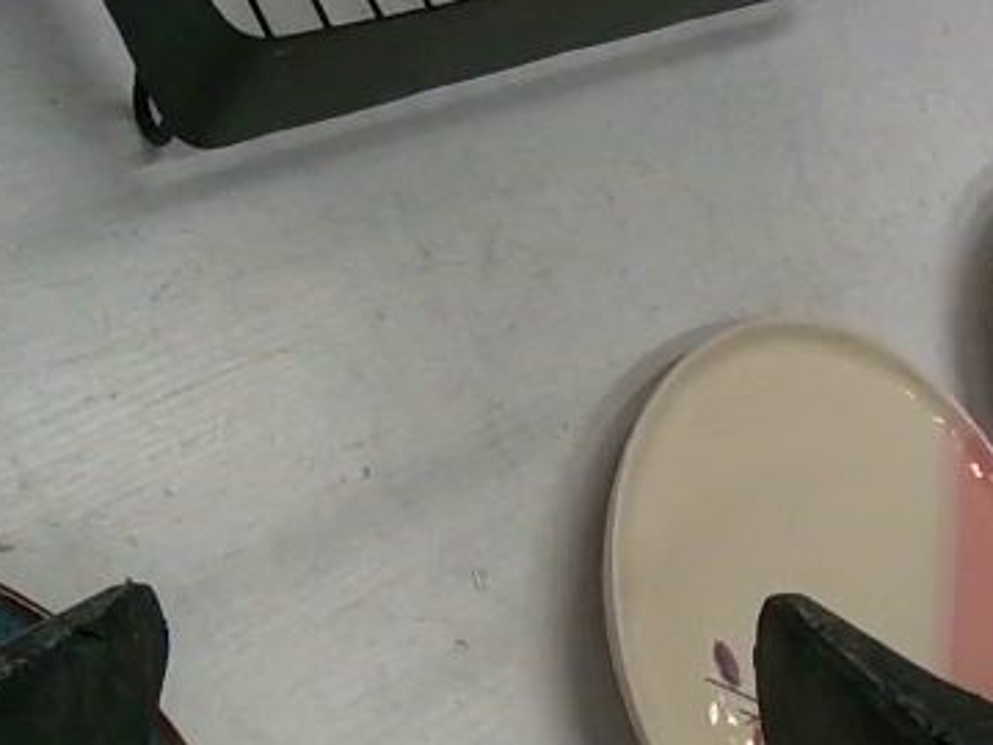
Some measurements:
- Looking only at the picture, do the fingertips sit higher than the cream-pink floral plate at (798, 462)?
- No
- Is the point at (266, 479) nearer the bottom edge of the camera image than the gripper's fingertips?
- No
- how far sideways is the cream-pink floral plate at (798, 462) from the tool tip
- Right by 11.3 cm
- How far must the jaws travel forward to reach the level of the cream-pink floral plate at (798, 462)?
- About 17.1 cm
